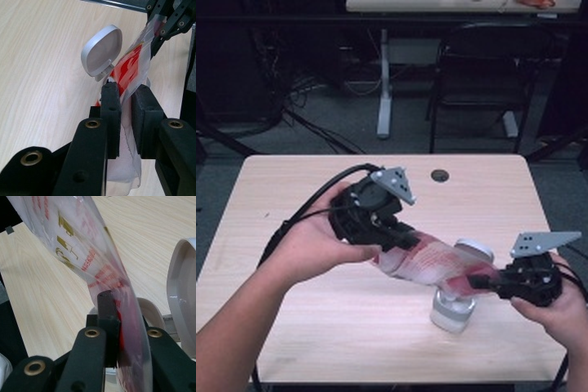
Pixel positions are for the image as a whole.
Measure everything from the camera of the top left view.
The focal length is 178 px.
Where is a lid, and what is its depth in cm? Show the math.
Pixel: (101, 50)
Endpoints: (84, 68), (121, 31)
Apparent size = sqrt((121 - 84)^2 + (68 - 31)^2) = 52 px
Real size: about 7.5 cm
Distance = focal length * real size / apparent size = 178 * 7.5 / 52 = 25.7 cm
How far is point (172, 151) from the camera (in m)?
0.066
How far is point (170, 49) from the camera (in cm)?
43.4
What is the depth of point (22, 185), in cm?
5.1
